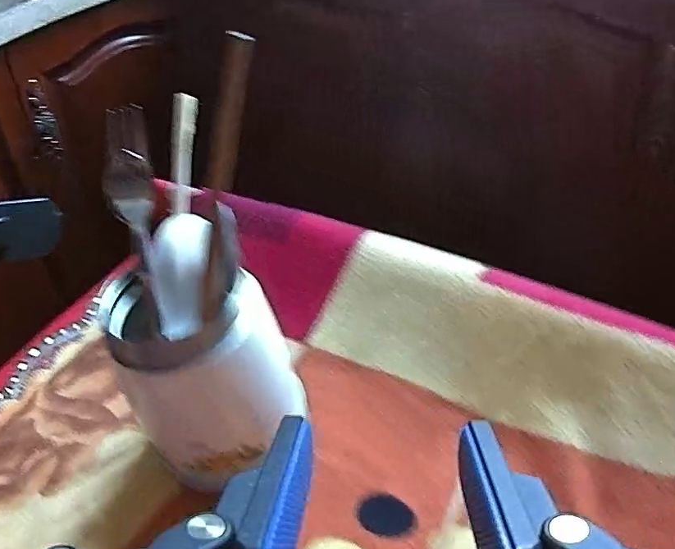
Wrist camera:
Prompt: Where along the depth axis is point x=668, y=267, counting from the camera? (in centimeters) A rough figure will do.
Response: 59 cm

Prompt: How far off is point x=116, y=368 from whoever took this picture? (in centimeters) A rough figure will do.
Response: 24 cm

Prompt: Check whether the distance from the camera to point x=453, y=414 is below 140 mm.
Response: no

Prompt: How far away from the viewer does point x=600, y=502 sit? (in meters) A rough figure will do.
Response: 0.24 m

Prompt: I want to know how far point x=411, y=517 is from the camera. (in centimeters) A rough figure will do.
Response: 26 cm

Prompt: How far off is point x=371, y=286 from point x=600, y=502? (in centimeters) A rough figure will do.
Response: 22 cm

